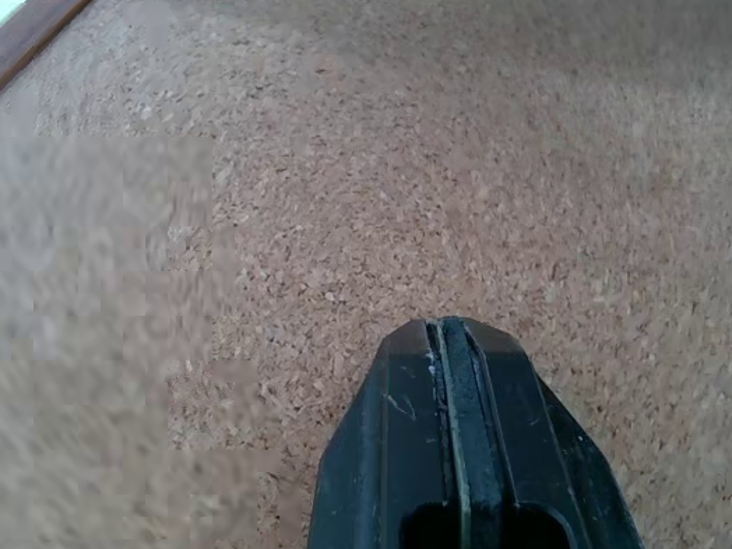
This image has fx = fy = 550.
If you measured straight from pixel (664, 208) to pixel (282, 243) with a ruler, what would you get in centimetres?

8.6

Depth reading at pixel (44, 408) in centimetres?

10.6

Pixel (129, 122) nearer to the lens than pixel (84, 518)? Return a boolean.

false

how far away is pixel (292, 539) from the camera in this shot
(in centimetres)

8.9

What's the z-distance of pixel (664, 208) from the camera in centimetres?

12.0

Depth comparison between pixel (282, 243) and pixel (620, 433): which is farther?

pixel (282, 243)

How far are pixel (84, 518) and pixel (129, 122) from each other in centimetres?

10.1

